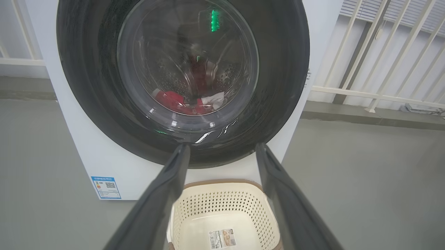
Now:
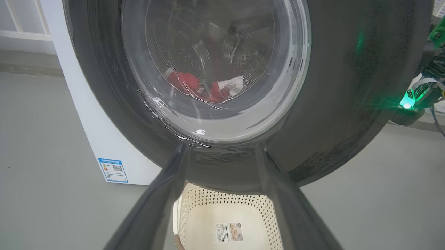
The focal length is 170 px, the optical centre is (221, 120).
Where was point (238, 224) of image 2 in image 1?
[230, 230]
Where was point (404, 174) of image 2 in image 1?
[384, 170]
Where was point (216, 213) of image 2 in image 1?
[208, 222]
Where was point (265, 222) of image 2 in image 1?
[255, 226]
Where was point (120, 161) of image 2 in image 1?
[113, 178]
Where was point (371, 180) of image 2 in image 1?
[353, 178]
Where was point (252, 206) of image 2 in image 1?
[242, 211]
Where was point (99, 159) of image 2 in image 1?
[92, 178]
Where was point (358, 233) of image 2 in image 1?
[344, 228]
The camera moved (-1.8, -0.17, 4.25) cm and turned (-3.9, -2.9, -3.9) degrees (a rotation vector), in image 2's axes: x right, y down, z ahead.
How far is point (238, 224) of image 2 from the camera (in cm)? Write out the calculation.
Match in image 1: (230, 230)
Lens distortion: small
With the camera's turn undone = (230, 230) rotated by (3.9, 2.9, 3.9) degrees = (231, 215)
Disparity in y = 215 - 224 = -9 px, too small to triangulate
Estimated depth ≈ 50.8 cm
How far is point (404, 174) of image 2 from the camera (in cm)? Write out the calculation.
Match in image 1: (384, 170)
Lens distortion: too large to triangulate
Estimated depth ≈ 76.5 cm
